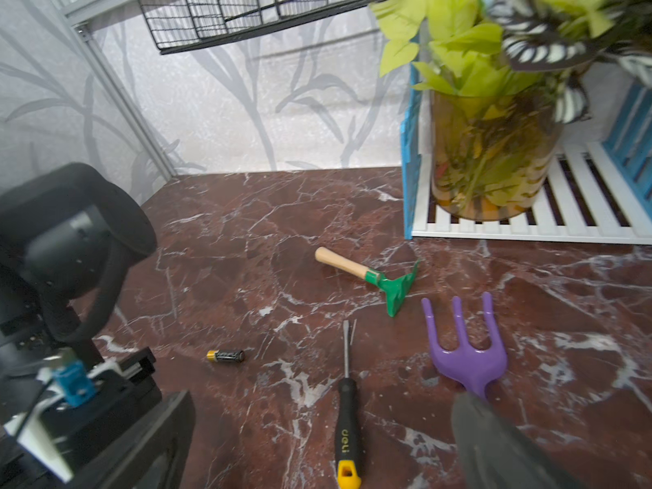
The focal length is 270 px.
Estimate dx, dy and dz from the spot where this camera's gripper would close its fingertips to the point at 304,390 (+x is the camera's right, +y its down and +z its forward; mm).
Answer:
(-24, 105, 218)

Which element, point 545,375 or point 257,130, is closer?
point 545,375

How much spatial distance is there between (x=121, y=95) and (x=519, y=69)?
36.14 inches

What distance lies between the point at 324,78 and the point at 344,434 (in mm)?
570

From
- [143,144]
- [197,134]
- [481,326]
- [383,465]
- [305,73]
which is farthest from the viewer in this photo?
[143,144]

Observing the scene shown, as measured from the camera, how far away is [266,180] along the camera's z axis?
0.684 m

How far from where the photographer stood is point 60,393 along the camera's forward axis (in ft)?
0.534

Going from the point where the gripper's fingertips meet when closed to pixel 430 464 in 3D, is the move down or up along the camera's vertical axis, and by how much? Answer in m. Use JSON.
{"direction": "down", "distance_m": 0.131}

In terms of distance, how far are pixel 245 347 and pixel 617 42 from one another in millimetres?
454

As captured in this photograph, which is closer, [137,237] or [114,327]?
[137,237]

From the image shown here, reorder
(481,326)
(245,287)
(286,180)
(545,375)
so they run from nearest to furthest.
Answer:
(545,375) → (481,326) → (245,287) → (286,180)

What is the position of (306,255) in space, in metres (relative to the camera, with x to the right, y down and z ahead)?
(-0.034, 0.018, 0.465)

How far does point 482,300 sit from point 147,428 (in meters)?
0.359

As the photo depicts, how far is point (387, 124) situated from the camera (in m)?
0.578

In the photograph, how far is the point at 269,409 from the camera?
30.7 centimetres

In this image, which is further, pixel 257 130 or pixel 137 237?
pixel 257 130

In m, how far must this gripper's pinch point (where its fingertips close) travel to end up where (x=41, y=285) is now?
0.197

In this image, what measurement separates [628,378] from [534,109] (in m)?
0.259

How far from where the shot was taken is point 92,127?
2.287 ft

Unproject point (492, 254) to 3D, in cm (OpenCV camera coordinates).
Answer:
(22.8, 1.2, 38.2)

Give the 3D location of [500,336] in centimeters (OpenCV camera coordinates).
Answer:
(18.6, 9.2, 29.8)

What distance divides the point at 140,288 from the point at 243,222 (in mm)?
222

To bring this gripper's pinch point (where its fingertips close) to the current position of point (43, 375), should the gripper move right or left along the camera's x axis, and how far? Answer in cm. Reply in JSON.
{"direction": "left", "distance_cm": 17.0}

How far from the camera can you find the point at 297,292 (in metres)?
0.415

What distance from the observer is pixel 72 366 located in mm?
167

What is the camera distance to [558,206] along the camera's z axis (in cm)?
39.0

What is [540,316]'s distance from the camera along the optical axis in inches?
12.26
